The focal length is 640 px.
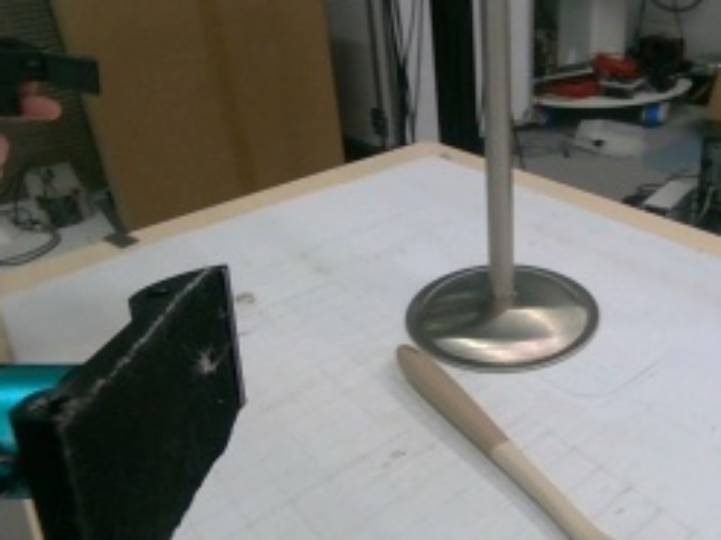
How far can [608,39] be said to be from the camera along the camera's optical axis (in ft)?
10.055

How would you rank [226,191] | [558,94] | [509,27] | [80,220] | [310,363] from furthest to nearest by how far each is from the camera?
[558,94]
[80,220]
[226,191]
[310,363]
[509,27]

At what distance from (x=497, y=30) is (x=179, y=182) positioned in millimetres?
1829

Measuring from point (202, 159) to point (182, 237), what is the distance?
4.773 feet

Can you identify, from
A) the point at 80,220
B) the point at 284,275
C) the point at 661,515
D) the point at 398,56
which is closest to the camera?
the point at 661,515

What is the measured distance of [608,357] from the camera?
419 millimetres

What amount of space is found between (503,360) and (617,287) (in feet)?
0.449

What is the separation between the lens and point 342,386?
1.430 feet

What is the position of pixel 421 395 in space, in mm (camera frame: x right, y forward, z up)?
(41, 412, -82)

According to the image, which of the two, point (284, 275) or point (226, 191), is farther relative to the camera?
point (226, 191)

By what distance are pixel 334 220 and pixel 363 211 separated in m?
0.034

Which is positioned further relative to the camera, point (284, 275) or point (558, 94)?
point (558, 94)

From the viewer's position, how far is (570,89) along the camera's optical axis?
297.3 centimetres

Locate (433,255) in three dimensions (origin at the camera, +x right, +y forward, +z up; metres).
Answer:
(0.069, 0.584, 0.014)

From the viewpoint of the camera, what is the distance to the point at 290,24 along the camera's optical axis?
2.002 m

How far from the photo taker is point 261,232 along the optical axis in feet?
2.240

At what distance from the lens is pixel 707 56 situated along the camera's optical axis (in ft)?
10.537

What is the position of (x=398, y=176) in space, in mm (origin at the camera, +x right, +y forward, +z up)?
(48, 776, 114)

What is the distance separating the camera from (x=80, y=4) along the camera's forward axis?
5.836ft

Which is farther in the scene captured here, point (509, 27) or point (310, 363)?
point (310, 363)

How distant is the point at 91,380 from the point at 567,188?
68.4 centimetres

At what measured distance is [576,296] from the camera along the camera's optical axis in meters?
0.485

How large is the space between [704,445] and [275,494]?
0.245 metres
